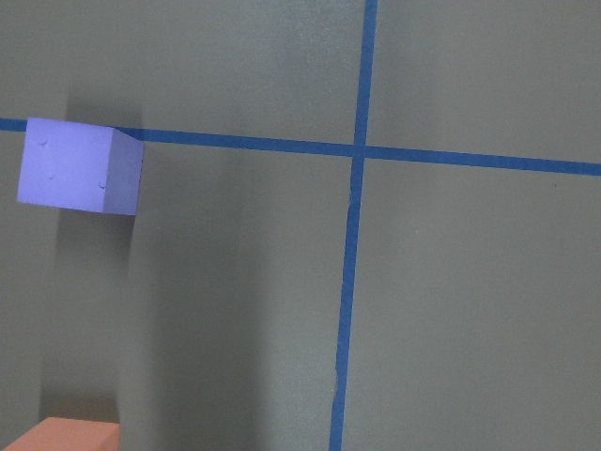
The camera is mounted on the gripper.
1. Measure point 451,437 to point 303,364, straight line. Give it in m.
The distance from point 451,437 to point 303,364 is 0.137 m.
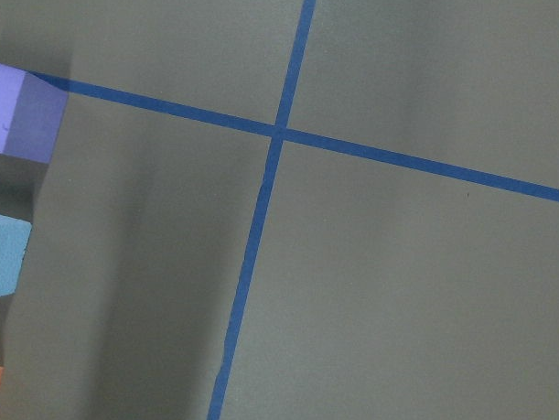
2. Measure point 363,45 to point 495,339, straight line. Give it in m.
The distance from point 363,45 to point 495,339 is 0.271 m.
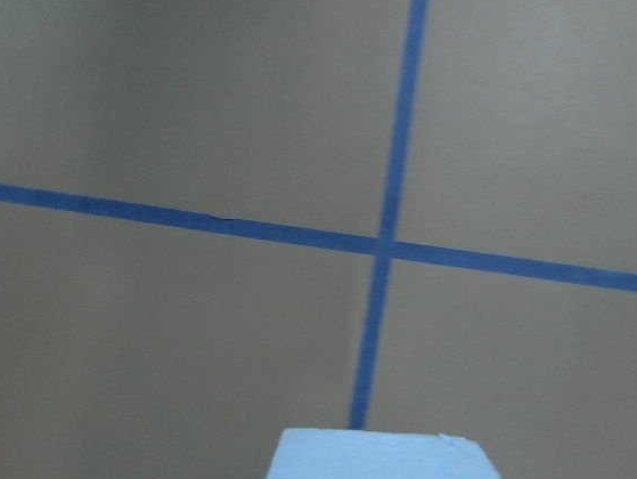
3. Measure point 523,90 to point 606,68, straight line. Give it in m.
The distance from point 523,90 to point 606,68 is 0.054 m.
